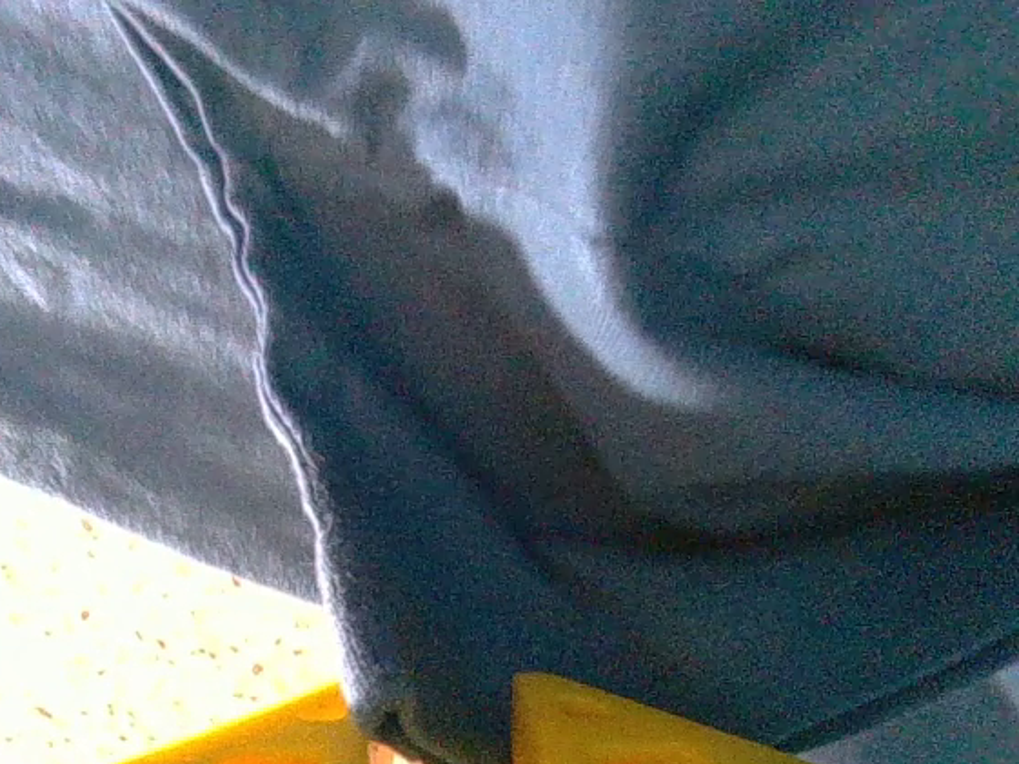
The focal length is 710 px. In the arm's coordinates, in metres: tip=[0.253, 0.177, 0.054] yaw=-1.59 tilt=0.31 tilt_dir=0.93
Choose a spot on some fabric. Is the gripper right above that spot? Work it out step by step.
Fabric: pixel (609, 307)
Where the gripper would land: (451, 706)
Error right in the picture ≈ 0.016 m
Error up in the picture ≈ 0.049 m
Picture right, in the arm's axes = (cos(yaw), sin(yaw)) = (cos(-1.59), sin(-1.59)) = (-0.019, -1.000)
Picture up, in the arm's axes = (-sin(yaw), cos(yaw)) = (1.000, -0.019)
Move = error right * picture right + error up * picture up = 0.016 * (-0.019, -1.000) + 0.049 * (1.000, -0.019) = (0.049, -0.017) m
New position = tip + move = (0.253, 0.177) + (0.049, -0.017) = (0.302, 0.160) m
Length of the move = sqrt(0.049^2 + (-0.017)^2) = 0.052 m
Lined up (within 0.02 m)? 0.052 >= 0.02, so no
